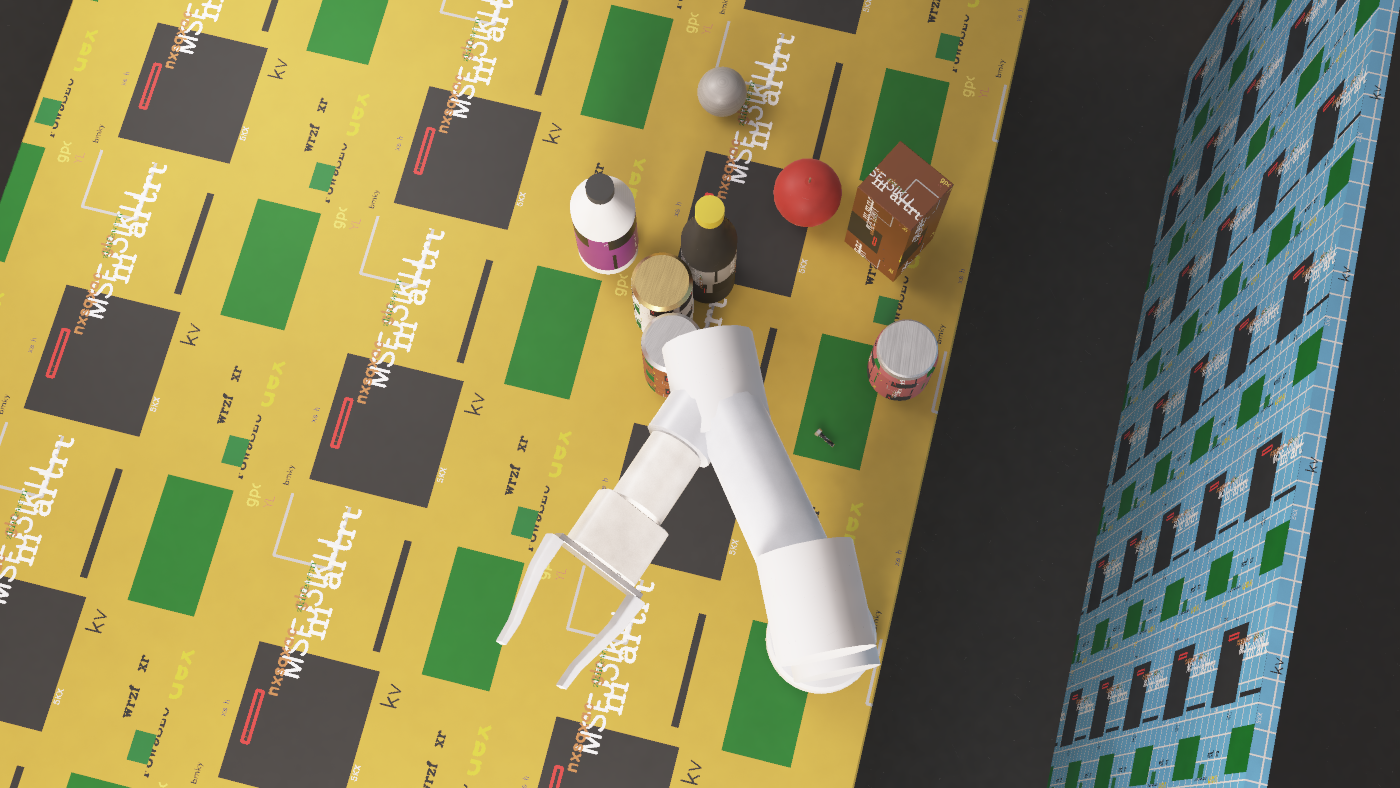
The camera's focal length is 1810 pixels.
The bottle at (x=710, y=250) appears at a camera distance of 189 cm.
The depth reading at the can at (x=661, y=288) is 192 cm.
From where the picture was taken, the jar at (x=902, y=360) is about 193 cm away.
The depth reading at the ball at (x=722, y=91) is 205 cm.
